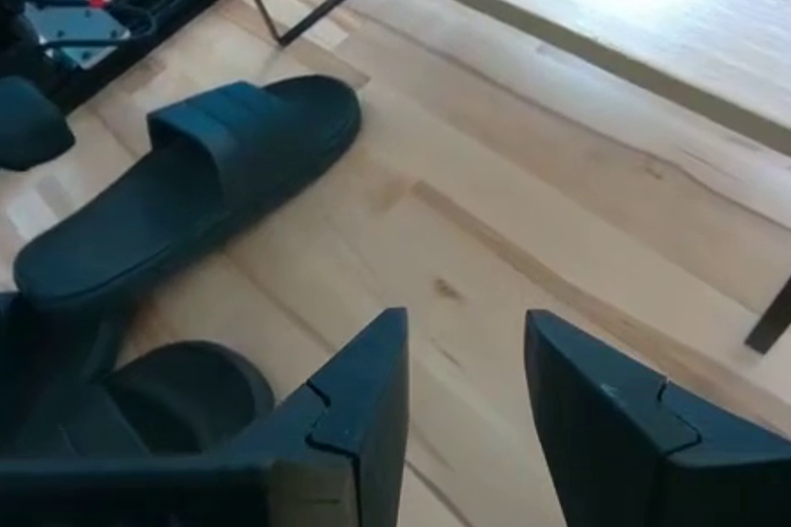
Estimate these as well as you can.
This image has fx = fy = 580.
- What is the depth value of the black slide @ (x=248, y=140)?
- Roughly 0.362 metres
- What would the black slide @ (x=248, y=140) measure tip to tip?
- Roughly 0.240 metres
